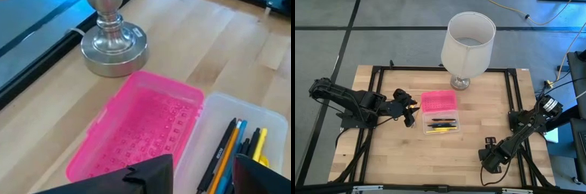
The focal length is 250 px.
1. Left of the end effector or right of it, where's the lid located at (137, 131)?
left
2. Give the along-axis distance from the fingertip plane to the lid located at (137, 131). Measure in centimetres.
27.2 cm
